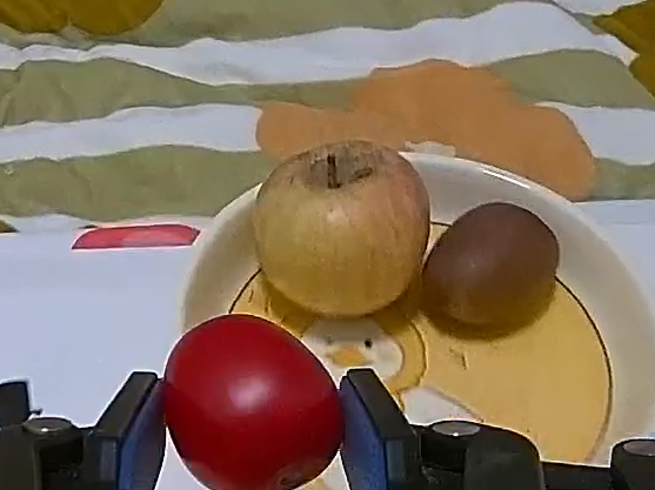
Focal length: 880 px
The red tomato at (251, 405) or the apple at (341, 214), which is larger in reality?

The apple

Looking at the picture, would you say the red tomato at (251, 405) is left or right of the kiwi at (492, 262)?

Left

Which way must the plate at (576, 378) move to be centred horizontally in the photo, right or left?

Left

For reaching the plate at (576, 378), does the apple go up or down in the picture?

Down

